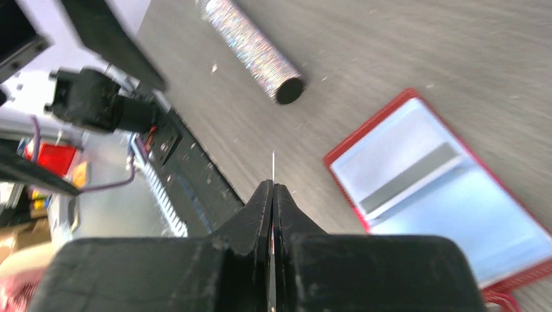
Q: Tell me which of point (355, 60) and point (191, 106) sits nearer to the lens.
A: point (355, 60)
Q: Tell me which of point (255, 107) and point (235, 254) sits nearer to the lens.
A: point (235, 254)
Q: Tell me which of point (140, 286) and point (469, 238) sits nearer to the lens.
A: point (140, 286)
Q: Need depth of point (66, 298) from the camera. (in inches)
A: approximately 1.2 in
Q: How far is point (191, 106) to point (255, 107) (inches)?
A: approximately 5.6 in
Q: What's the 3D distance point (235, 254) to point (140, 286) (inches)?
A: approximately 0.6 in
